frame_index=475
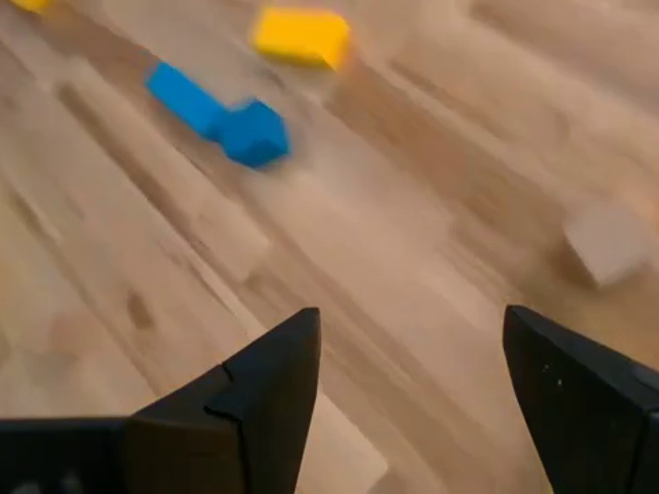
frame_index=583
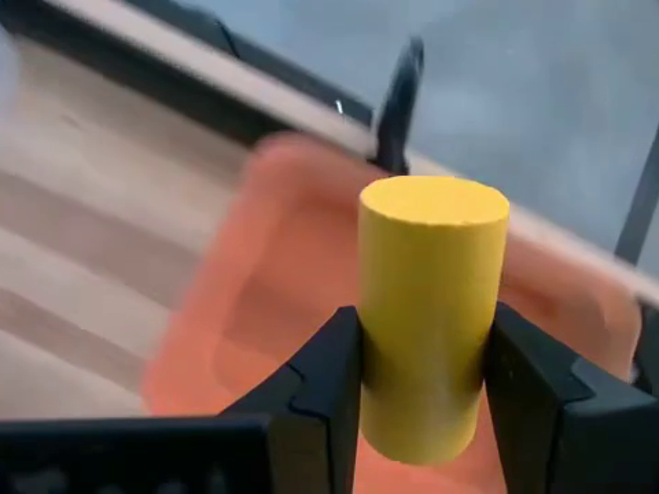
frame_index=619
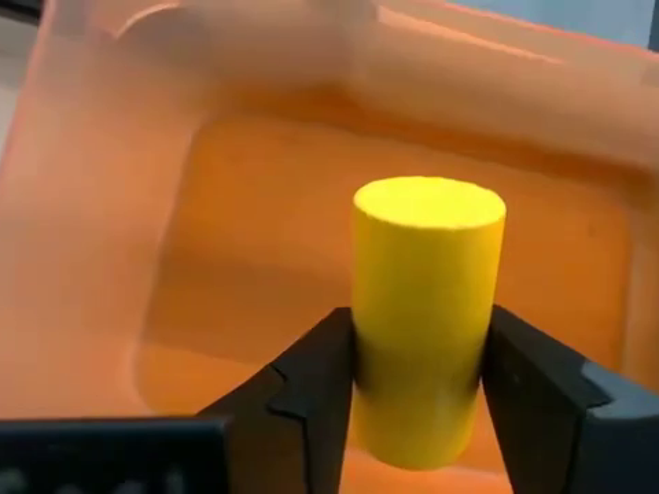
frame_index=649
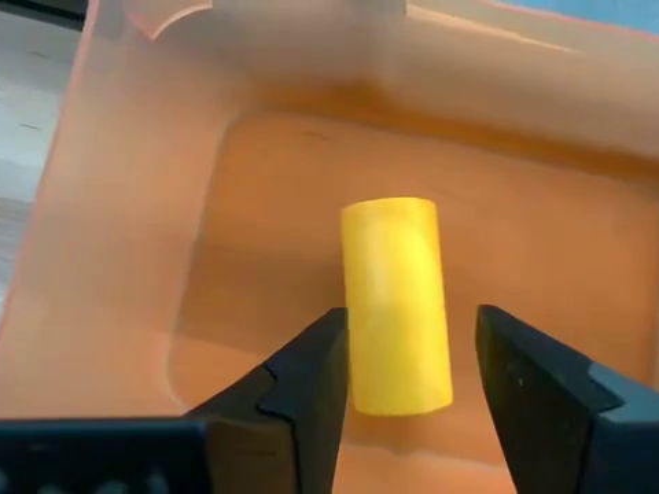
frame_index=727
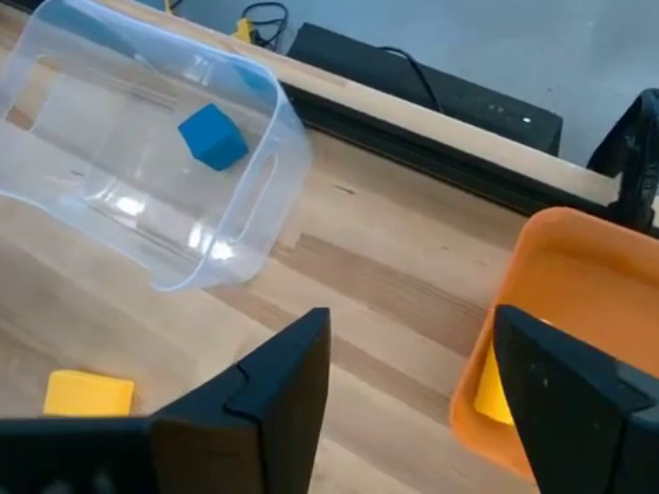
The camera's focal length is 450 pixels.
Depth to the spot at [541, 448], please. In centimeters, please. 7.8 cm.
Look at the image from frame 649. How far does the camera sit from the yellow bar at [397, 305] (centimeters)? 11.2 cm.
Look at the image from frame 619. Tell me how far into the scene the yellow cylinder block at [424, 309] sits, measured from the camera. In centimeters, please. 8.0 cm.
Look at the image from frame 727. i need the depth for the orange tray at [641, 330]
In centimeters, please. 24.7 cm.
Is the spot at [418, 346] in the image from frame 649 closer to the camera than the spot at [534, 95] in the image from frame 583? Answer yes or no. Yes.
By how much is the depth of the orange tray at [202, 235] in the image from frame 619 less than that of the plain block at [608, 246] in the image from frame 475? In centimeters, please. 3.3 cm.
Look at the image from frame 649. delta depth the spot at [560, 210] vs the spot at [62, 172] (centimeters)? 5.3 cm.
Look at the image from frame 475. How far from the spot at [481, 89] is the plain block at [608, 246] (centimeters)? 11.1 cm.
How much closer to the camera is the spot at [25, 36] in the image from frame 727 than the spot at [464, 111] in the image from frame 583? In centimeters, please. 91.5 cm.
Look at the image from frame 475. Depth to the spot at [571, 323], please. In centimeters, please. 20.7 cm.
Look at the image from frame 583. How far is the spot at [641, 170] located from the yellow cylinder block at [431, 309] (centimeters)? 151.3 cm.
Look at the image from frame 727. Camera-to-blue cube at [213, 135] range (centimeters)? 31.6 cm.
